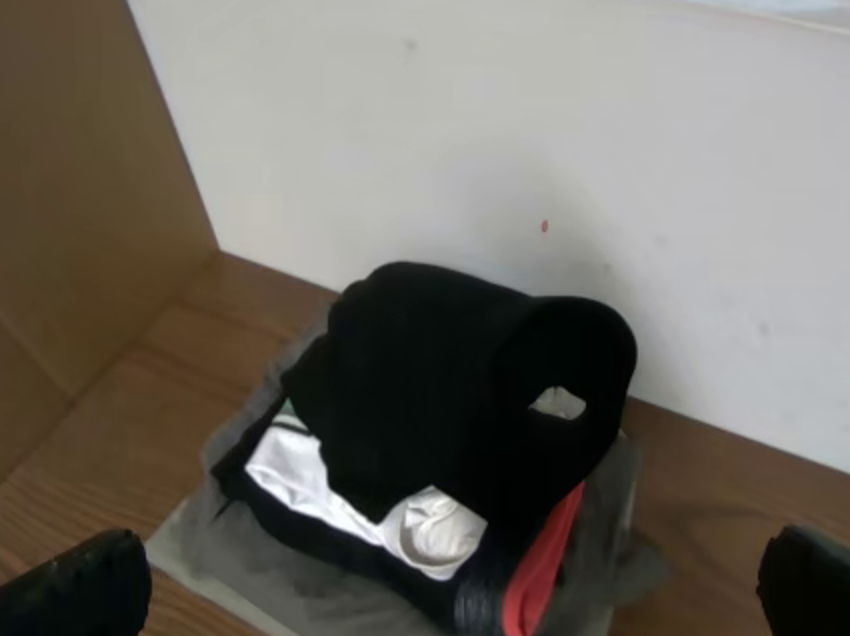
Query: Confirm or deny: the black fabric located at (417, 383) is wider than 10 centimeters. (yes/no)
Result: Yes
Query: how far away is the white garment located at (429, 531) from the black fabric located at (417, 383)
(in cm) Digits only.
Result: 9.8
